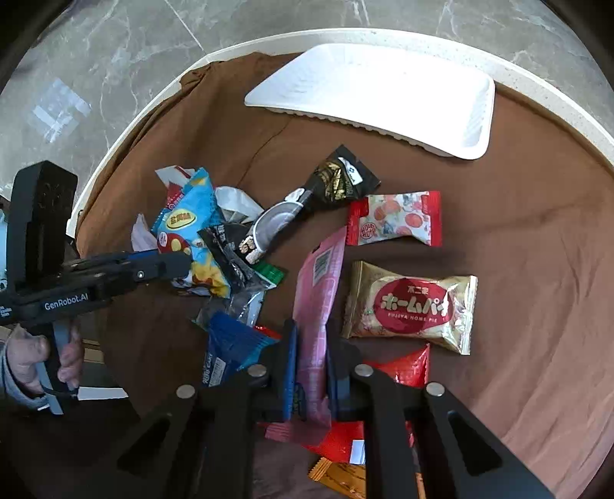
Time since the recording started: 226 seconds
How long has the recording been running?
The recording has been running for 226 seconds.
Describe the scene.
A pile of colourful wrapped packets lies on brown cloth, with an empty white tray beyond them. Black gripper jaws reach in from the bottom around a long pink packet. Another black robot arm and part of a person's hand are visible at the left.
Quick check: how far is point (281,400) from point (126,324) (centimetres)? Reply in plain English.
~22.9 cm
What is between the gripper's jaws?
A long pink packet is between the jaws.
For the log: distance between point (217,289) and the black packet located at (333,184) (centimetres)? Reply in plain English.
Just about 10.9 cm.
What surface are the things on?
They are on a surface covered with a brown cloth.
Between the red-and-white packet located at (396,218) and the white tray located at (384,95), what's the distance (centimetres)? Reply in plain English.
That's roughly 16.1 cm.
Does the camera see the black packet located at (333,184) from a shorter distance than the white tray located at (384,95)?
Yep.
